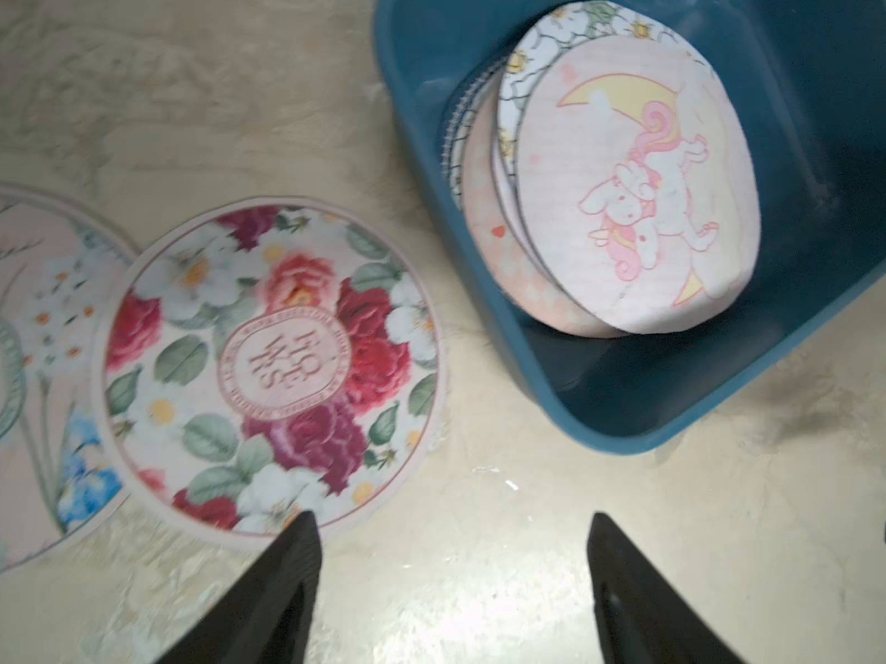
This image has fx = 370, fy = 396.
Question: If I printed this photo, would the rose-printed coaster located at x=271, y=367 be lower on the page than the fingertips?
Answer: No.

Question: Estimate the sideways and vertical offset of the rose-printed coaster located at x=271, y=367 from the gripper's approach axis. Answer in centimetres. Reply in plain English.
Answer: Aligning the claw with the rose-printed coaster located at x=271, y=367 in the end effector's frame takes 10.6 centimetres left and 2.1 centimetres down.

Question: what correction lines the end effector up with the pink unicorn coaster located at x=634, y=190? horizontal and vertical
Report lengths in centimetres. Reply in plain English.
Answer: To face the pink unicorn coaster located at x=634, y=190 head-on, the hand should translate 9.7 centimetres right and 5.5 centimetres up.

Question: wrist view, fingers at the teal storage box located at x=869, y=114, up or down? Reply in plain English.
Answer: To face the teal storage box head-on, the arm should shift in its camera frame up.

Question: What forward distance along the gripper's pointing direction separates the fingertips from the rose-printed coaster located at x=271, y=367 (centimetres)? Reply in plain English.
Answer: The axial distance from the jaws to the rose-printed coaster located at x=271, y=367 is 10.5 centimetres.

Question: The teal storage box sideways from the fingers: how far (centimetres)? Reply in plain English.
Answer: For the fingers to line up with the teal storage box, the hand should shift 29.7 centimetres right.

